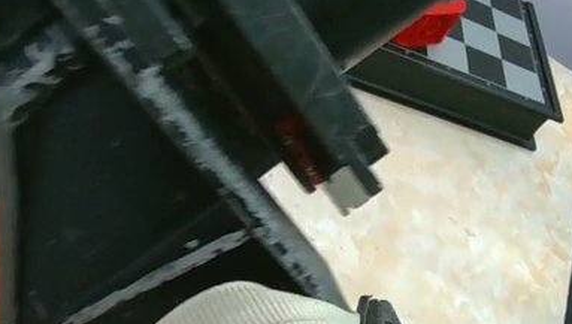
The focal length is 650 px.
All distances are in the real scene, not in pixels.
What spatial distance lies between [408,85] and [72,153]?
0.399 m

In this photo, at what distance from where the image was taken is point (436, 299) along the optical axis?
1.281 ft

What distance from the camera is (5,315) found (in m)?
0.123

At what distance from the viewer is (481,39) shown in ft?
1.733

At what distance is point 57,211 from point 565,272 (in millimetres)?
417

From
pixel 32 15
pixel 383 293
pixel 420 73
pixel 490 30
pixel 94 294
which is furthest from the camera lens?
pixel 490 30

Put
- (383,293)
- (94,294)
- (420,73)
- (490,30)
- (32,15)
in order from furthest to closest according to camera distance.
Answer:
(490,30) → (420,73) → (383,293) → (94,294) → (32,15)

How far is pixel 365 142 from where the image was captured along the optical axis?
125 mm

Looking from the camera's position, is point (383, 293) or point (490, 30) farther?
point (490, 30)

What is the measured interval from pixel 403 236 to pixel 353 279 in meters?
0.056

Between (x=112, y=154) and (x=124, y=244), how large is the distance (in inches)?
0.68

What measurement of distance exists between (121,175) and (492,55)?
455 millimetres

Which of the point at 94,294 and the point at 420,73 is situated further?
the point at 420,73

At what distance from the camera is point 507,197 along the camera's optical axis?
475 millimetres

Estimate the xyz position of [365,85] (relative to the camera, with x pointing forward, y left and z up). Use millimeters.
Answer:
(490, -61, 56)

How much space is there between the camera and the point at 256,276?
0.389ft

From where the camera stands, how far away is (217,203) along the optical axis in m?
0.119

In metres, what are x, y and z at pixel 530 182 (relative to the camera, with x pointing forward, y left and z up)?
(0.497, -0.196, -0.016)

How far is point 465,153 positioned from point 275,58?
40.0cm

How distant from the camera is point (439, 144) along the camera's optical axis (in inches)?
19.13

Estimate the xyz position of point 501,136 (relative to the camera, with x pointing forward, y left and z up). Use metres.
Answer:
(0.516, -0.176, 0.021)

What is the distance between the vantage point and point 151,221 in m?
0.121

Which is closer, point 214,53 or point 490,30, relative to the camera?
point 214,53
